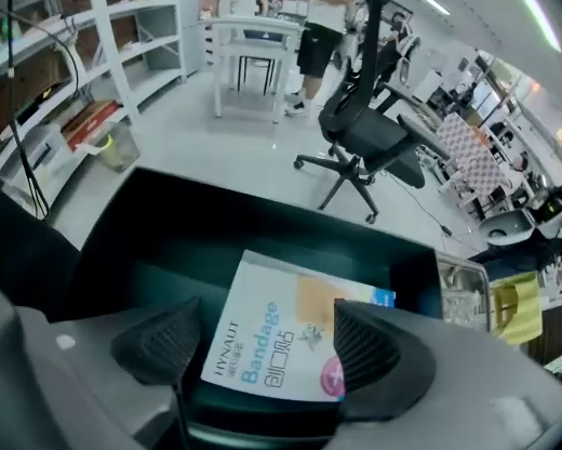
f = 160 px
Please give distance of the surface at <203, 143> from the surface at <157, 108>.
approximately 828 millimeters
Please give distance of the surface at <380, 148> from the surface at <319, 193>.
approximately 497 millimeters
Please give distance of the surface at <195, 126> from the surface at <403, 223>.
approximately 1815 millimeters
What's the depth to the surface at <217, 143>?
approximately 1043 millimeters
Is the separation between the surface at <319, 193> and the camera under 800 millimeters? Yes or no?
no
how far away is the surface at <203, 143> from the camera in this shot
approximately 1018 millimeters
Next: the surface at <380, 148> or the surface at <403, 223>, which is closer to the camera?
the surface at <380, 148>
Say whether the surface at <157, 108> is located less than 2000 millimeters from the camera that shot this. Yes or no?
yes
